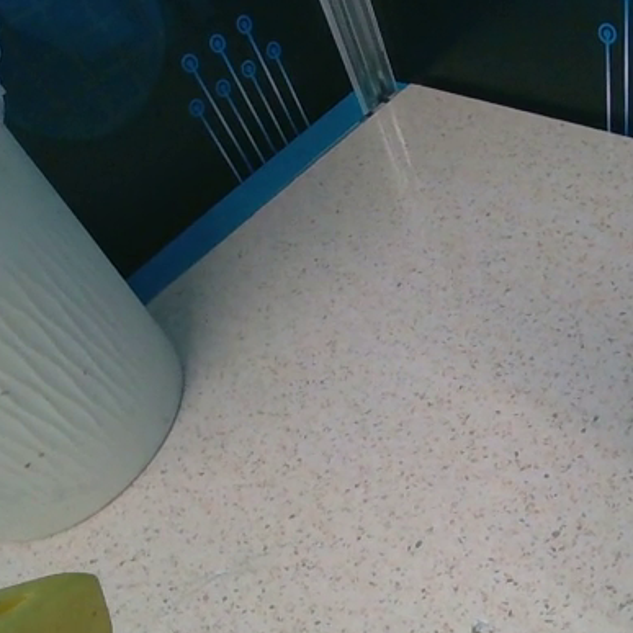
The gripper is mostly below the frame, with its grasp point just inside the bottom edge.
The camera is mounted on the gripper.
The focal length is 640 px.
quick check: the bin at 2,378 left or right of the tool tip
I'm going with left.
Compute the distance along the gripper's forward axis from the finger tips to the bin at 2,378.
27.3 cm more.
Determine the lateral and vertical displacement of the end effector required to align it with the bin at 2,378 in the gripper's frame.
You'd move 25.2 cm left and 10.5 cm down.
